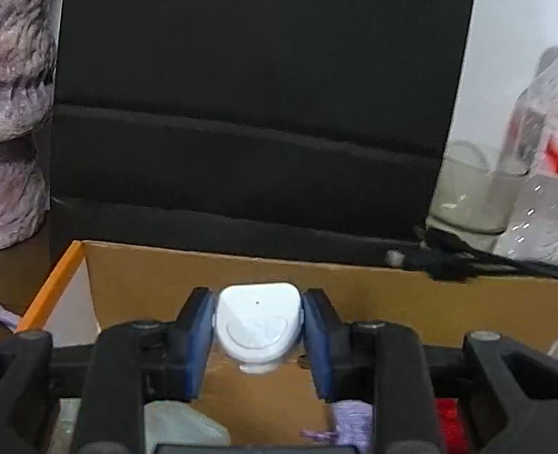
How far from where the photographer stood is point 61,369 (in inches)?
3.59

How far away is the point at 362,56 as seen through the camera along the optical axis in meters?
0.308

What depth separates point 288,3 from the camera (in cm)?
29.9

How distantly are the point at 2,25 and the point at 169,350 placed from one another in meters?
0.301

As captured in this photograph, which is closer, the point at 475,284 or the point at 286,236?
the point at 475,284

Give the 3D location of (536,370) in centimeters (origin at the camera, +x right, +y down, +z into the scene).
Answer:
(4.6, 2.7, 8.5)

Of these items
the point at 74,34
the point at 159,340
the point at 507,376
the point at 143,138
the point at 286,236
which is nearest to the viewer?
the point at 507,376

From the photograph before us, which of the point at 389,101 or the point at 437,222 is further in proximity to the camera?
the point at 437,222

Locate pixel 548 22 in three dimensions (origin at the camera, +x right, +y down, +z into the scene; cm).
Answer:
(24.6, -17.8, 40.5)

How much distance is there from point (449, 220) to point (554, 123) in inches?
4.85

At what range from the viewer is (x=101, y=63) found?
1.000 ft

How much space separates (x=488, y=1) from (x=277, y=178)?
0.817ft

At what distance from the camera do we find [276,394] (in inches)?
11.83

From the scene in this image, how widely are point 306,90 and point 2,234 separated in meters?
0.259

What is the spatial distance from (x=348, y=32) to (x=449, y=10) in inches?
2.54

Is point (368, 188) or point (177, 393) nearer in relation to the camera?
point (177, 393)

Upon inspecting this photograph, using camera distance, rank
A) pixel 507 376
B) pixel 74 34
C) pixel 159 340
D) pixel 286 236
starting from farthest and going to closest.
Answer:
pixel 286 236 > pixel 74 34 > pixel 159 340 > pixel 507 376

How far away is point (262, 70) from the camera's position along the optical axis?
1.033ft

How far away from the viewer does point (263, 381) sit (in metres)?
0.307

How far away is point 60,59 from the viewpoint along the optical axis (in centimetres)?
30.0

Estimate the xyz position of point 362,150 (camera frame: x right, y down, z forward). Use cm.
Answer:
(5.3, -4.8, 33.2)

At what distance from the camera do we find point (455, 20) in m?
0.290

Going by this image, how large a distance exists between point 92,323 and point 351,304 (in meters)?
0.155
